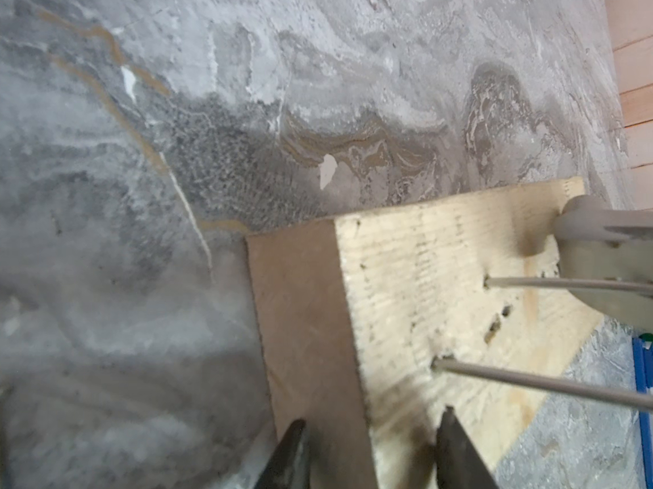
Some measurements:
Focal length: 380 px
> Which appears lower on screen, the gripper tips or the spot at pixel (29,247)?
the gripper tips
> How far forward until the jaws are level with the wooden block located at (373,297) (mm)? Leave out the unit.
6
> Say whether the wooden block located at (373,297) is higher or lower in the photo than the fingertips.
higher
